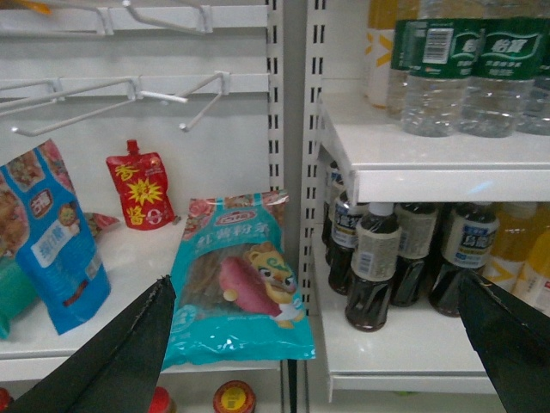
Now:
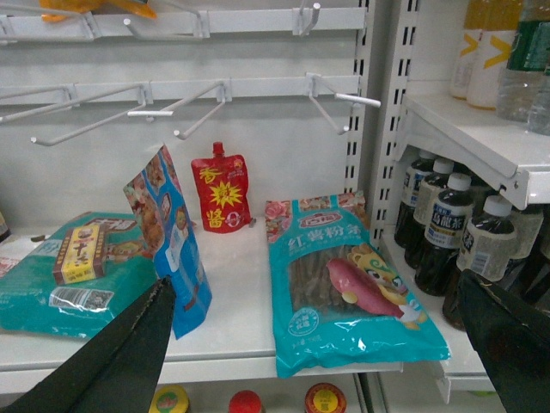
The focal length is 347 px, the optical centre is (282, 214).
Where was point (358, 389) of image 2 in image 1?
[284, 387]
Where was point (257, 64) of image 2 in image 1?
[167, 62]
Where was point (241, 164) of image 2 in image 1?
[159, 162]
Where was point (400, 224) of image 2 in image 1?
[324, 222]
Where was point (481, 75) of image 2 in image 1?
[375, 74]
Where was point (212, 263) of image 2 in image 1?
[124, 260]
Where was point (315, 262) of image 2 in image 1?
[214, 260]
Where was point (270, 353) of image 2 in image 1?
hidden
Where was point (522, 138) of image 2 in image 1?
[388, 137]
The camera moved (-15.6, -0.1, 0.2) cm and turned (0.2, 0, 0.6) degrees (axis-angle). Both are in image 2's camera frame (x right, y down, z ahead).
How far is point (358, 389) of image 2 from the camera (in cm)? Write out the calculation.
In image 1: (284, 387)
Lens distortion: small
Without the rotation = (284, 387) rotated by (-0.2, 0, -0.6) degrees = (286, 388)
Parallax in x = 286 - 358 = -72 px
Pixels from centre = 286 - 282 = 4 px
Depth = (focal length * move right - pixels from centre * move ahead) / parallax = (347 * (-15.6) - 4 * 0.2) / (-72) = (-5413.2 - 0.8) / (-72) = -5414 / (-72) = 75.2 cm
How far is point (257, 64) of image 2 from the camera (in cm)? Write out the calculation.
In image 1: (167, 62)
Lens distortion: small
Without the rotation = (167, 62) rotated by (-0.2, 0, -0.6) degrees = (166, 65)
Parallax in x = 166 - 257 = -91 px
Pixels from centre = 166 - 282 = -116 px
Depth = (focal length * move right - pixels from centre * move ahead) / parallax = (347 * (-15.6) - (-116) * 0.2) / (-91) = (-5413.2 - (-23.2)) / (-91) = -5390 / (-91) = 59.2 cm
